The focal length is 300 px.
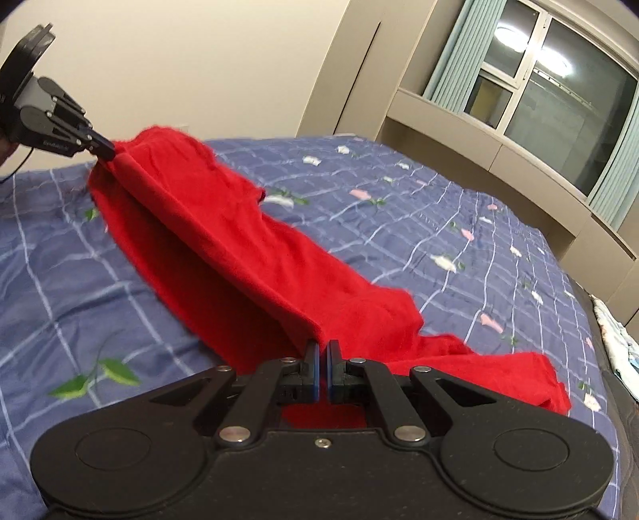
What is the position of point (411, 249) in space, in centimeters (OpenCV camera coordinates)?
(14.2, -4.3, 46.8)

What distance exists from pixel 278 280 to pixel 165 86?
1.20 metres

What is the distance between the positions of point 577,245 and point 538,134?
100.2 cm

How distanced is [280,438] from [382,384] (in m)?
0.04

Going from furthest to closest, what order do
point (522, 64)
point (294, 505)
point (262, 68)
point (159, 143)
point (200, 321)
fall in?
point (522, 64) → point (262, 68) → point (159, 143) → point (200, 321) → point (294, 505)

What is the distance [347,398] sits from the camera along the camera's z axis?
0.10 m

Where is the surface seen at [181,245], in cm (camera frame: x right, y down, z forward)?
(-12.7, -2.7, 24.5)

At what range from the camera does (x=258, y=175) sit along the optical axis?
1.596ft

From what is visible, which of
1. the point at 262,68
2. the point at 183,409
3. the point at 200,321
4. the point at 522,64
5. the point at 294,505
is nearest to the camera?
the point at 294,505

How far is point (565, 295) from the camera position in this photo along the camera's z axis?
1.925 feet

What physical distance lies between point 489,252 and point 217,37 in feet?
4.41

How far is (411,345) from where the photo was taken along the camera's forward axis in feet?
0.81

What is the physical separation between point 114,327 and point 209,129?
1.41m

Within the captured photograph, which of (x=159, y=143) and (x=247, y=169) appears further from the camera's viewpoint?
(x=247, y=169)

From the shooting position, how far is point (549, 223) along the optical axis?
4.763 feet

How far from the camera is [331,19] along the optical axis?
52.92 inches

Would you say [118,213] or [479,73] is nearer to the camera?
[118,213]

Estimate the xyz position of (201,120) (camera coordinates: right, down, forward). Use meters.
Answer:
(-0.585, -0.742, 1.206)

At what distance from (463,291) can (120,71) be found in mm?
1271

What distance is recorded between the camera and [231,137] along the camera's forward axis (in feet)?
4.71

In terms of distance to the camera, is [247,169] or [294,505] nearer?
[294,505]

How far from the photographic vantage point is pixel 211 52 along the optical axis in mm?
981

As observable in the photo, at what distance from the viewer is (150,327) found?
0.19 metres
